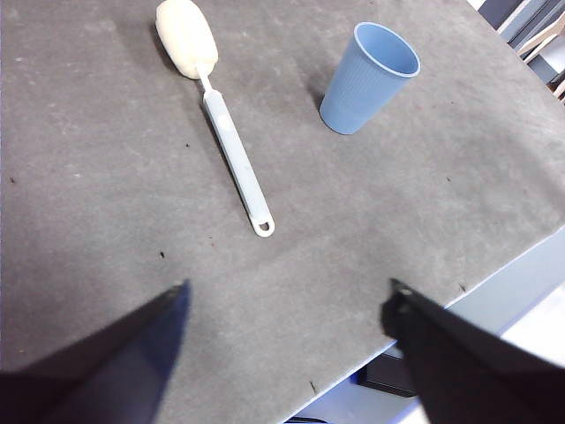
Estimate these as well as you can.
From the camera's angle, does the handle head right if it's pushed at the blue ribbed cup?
yes
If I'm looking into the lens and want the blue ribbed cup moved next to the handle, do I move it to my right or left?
right
